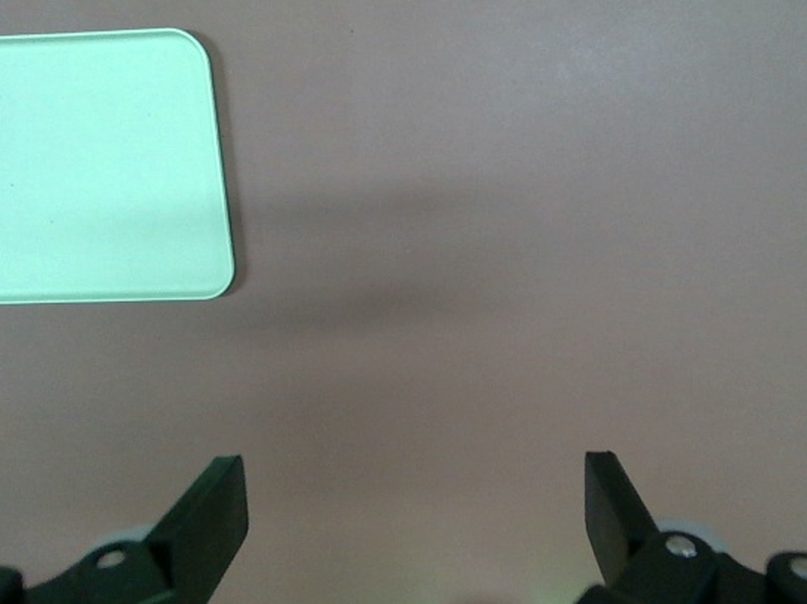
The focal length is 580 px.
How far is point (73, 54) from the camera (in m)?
0.553
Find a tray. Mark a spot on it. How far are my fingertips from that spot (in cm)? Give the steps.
Where the fingertips would meet: pixel (416, 461), depth ≈ 16.4 cm
Tray: pixel (100, 205), depth ≈ 58.4 cm
Ahead = object depth - fingertip depth = 58.4 - 16.4 = 42.0 cm
Right of the fingertips ≈ -35.0 cm
Down from the fingertips ≈ -10.7 cm
Distance = √(ahead² + right² + down²) = √(42.0² + (-35.0)² + (-10.7)²) = 55.7 cm
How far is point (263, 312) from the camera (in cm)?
60.4
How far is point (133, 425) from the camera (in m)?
0.642
